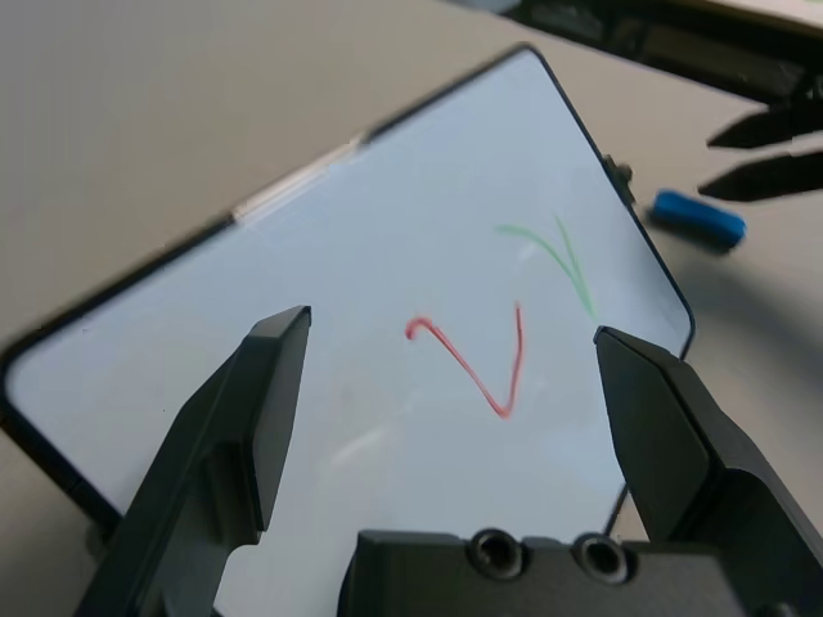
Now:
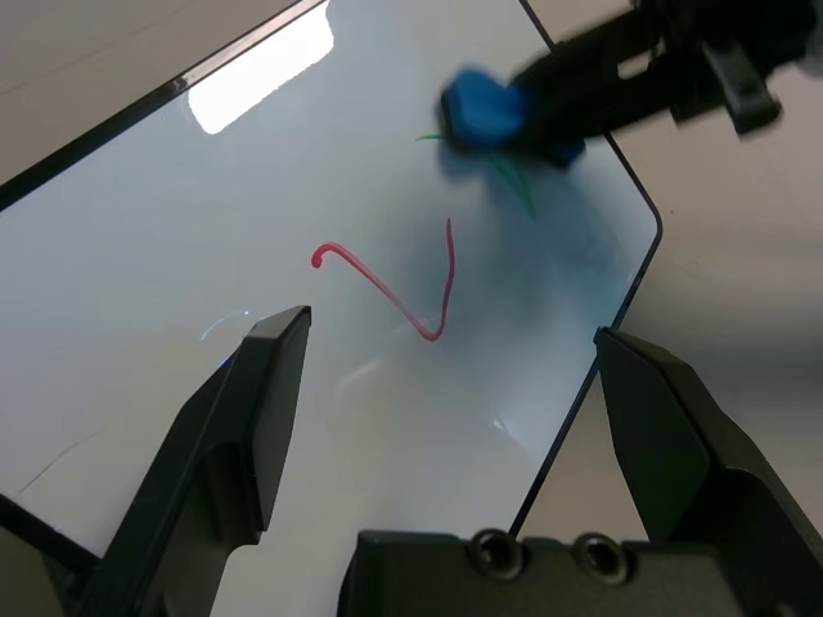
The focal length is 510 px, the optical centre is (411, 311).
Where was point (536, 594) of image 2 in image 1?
on the gripper
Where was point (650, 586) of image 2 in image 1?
on the gripper
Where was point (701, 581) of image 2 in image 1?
on the gripper
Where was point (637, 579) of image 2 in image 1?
on the gripper
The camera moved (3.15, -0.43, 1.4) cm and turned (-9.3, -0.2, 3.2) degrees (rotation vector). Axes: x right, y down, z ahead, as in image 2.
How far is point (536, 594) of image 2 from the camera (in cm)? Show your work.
Match in image 1: it moves with the camera, so can't triangulate
Depth by eye ~ 5.6 cm
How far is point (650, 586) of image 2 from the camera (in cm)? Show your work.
Match in image 1: it moves with the camera, so can't triangulate
Depth by eye ~ 5.8 cm
